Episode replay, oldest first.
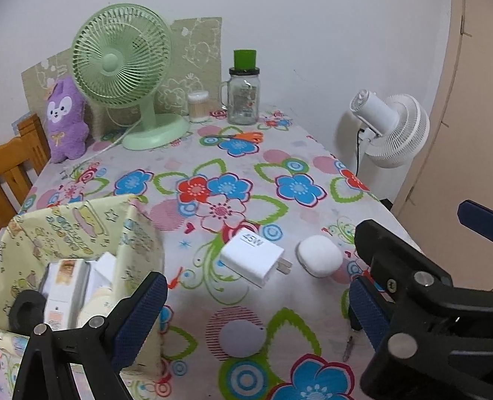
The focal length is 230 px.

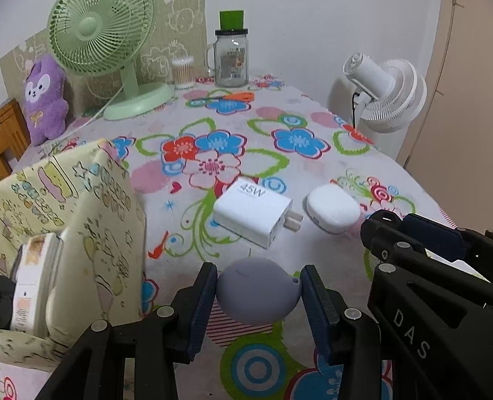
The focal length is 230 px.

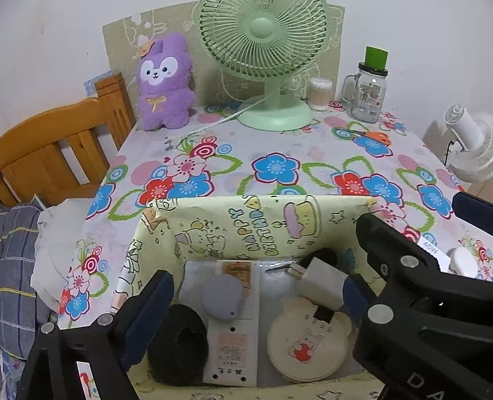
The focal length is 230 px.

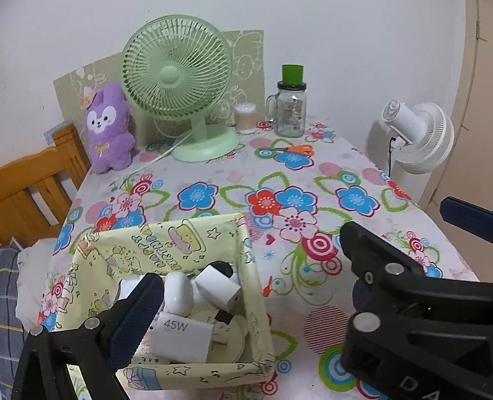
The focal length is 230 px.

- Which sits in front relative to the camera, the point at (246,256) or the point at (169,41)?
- Between the point at (169,41) and the point at (246,256), the nearer to the camera turns out to be the point at (246,256).
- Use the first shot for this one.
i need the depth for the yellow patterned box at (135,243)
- From the look of it, the yellow patterned box at (135,243) is 0.171 metres from the camera.
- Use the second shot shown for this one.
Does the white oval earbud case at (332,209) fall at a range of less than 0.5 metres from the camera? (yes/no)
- yes
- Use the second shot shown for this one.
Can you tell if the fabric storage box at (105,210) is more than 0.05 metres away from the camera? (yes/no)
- yes
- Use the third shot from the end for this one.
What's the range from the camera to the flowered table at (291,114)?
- Seen from the camera, the flowered table at (291,114) lies at a depth of 0.375 metres.
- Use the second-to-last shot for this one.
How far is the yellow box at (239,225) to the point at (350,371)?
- The yellow box at (239,225) and the point at (350,371) sit about 0.167 metres from each other.
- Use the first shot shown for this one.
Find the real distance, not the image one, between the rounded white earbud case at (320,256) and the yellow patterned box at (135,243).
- In the real scene, the rounded white earbud case at (320,256) and the yellow patterned box at (135,243) are separated by 0.189 metres, point to point.
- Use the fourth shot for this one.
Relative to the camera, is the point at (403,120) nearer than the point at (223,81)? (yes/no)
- no
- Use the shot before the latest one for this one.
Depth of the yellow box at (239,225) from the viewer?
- The depth at the yellow box at (239,225) is 0.191 metres.
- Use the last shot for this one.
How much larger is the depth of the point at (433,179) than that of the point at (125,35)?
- Depth-wise, the point at (433,179) exceeds the point at (125,35) by 0.617 metres.
